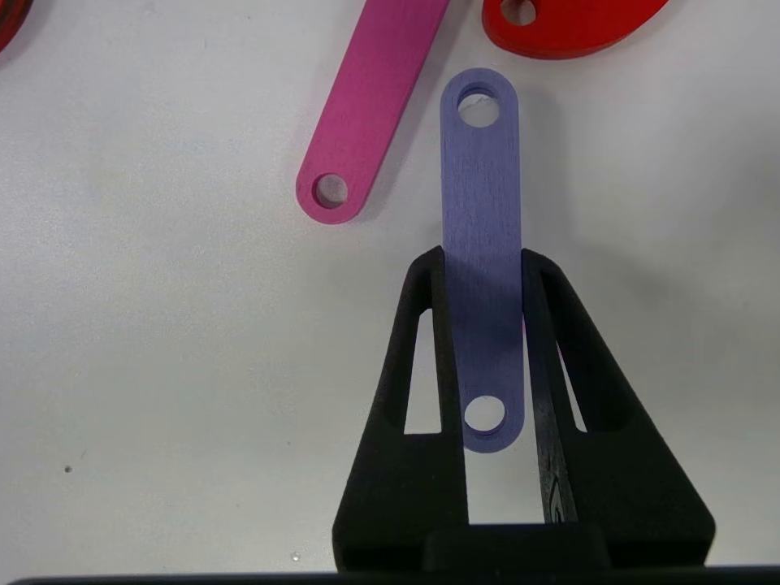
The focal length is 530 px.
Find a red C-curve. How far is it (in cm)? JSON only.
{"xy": [565, 25], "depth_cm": 12.9}
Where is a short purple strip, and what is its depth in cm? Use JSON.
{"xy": [480, 244], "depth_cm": 11.7}
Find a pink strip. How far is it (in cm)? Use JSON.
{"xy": [370, 106], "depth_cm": 12.9}
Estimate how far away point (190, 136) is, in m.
0.136
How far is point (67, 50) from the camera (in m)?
0.132
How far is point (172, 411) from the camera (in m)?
0.146
